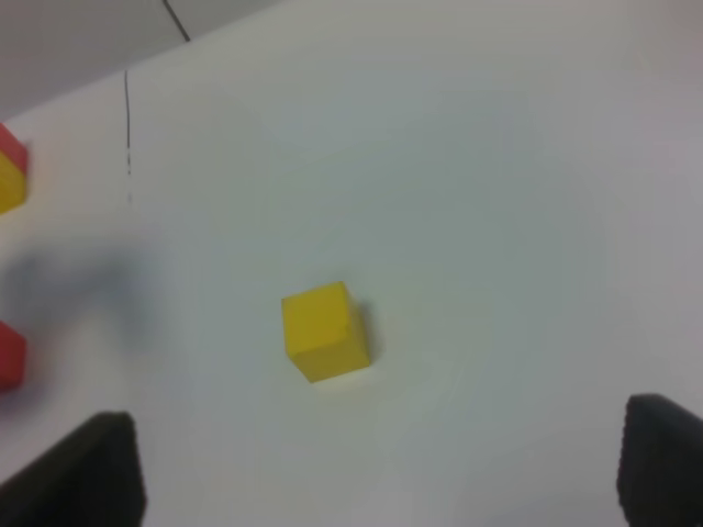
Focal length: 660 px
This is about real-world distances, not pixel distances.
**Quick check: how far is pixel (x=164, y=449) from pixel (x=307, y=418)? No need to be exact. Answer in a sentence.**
The distance separating pixel (x=164, y=449) and pixel (x=307, y=418) is roughly 9 centimetres.

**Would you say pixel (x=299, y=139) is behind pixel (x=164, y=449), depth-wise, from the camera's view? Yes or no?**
Yes

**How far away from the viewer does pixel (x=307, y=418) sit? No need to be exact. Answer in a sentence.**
From the viewpoint of this photo, pixel (x=307, y=418) is 41 centimetres away.

